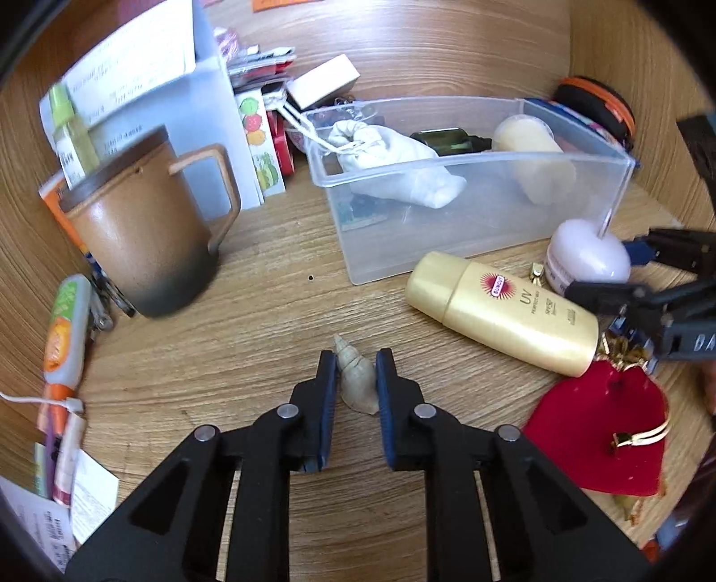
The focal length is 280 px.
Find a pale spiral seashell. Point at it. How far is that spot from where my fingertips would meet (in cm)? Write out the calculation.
Where the fingertips would meet: at (357, 362), depth ≈ 13.1 cm
Pale spiral seashell: at (356, 378), depth ≈ 11.6 cm
Forward = object depth − fingertip depth = 11.6 − 13.1 = -1.5 cm
Right of the fingertips ≈ 0.0 cm
Down from the fingertips ≈ 0.4 cm
Distance = √(forward² + right² + down²) = √((-1.5)² + 0.0² + 0.4²) = 1.6 cm
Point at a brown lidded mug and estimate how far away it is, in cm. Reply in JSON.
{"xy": [148, 233], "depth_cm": 12.4}
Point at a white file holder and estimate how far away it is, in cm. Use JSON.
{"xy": [210, 90], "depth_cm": 15.7}
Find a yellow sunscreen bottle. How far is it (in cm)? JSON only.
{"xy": [501, 311], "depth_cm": 11.2}
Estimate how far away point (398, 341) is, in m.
0.139
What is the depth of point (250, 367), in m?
0.137
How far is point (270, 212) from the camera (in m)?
0.236
